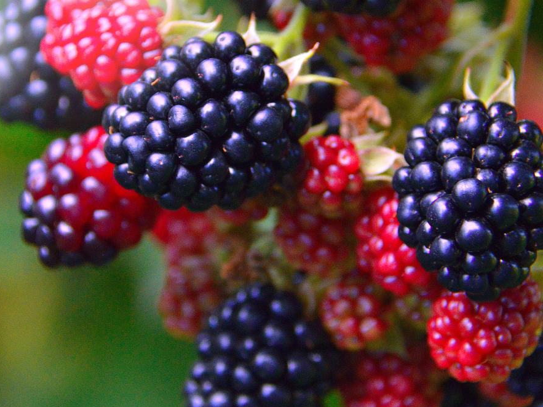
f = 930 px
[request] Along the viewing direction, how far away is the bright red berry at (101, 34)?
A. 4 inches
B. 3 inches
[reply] A
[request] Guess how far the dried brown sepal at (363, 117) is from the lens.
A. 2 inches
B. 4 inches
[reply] B
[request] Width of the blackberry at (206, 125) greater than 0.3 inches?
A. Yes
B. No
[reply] A
